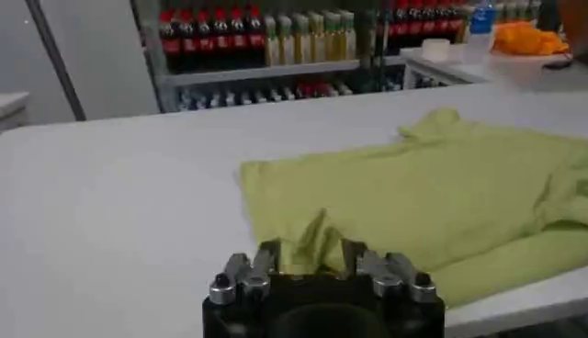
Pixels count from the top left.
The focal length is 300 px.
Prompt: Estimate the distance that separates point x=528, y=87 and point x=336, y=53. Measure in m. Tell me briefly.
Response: Somewhere around 0.846 m.

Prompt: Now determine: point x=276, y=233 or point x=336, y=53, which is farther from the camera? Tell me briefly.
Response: Point x=336, y=53, it's more distant.

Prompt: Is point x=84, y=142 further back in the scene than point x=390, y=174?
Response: Yes

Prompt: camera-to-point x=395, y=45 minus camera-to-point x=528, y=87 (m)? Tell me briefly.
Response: Looks like 0.714 m.

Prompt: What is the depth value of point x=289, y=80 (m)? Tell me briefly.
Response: Around 1.627 m.

